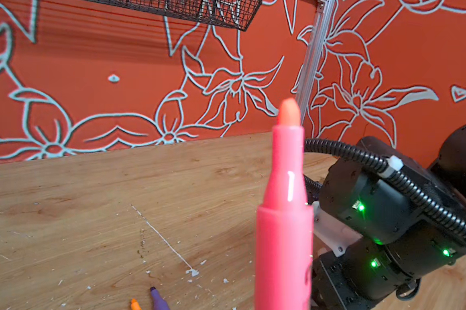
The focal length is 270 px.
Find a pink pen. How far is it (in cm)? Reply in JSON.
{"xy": [285, 212], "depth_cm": 6.9}
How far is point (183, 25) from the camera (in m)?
0.576
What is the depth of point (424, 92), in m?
0.679
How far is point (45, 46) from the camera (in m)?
0.441
